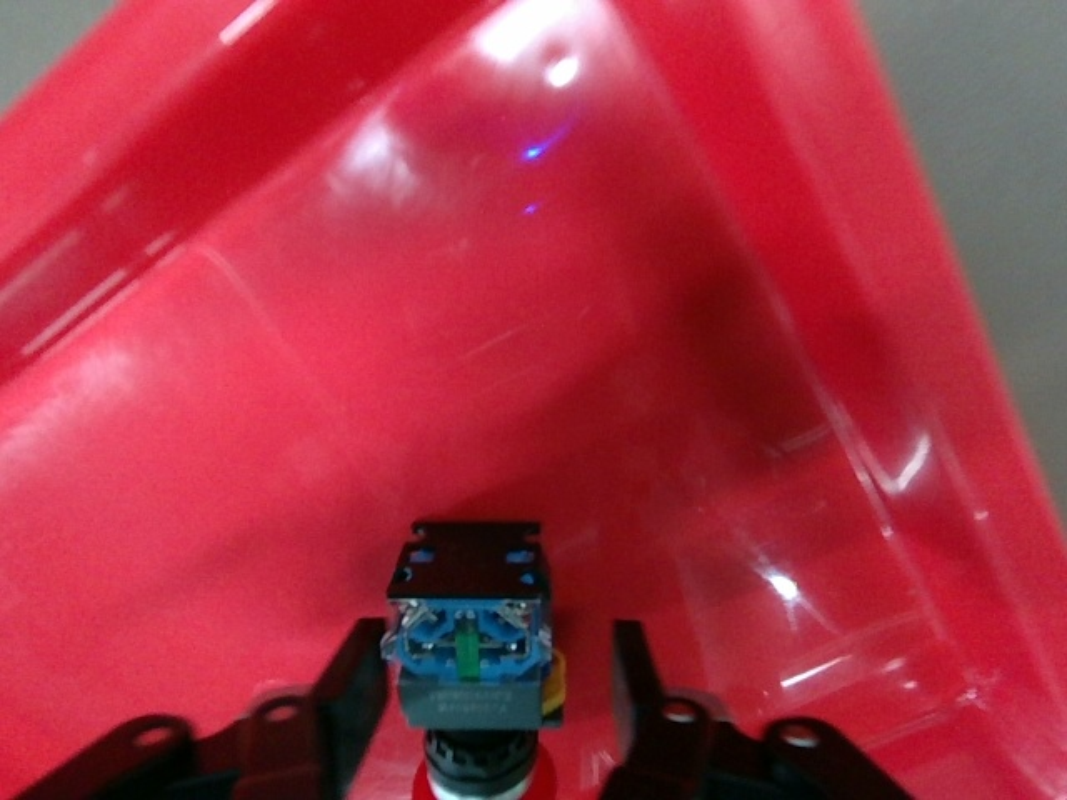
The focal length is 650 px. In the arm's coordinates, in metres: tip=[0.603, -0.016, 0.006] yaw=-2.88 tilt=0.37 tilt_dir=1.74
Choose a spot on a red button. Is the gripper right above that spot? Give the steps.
Red button: pixel (469, 624)
Going straight down, the gripper lands at: (498, 651)
Offset right in the picture ≈ -0.003 m
Offset up in the picture ≈ 0.027 m
Picture right, in the arm's axes = (cos(yaw), sin(yaw)) = (cos(-2.88), sin(-2.88)) = (-0.966, -0.259)
Picture up, in the arm's axes = (-sin(yaw), cos(yaw)) = (0.259, -0.966)
Move = offset right × picture right + offset up × picture up = -0.003 × (-0.966, -0.259) + 0.027 × (0.259, -0.966) = (0.010, -0.025) m
New position = tip + move = (0.603, -0.016) + (0.010, -0.025) = (0.613, -0.041) m
Distance to move = √(0.010² + (-0.025)²) = 0.027 m
Lined up (within 0.02 m)? 0.027 ≥ 0.02, so no
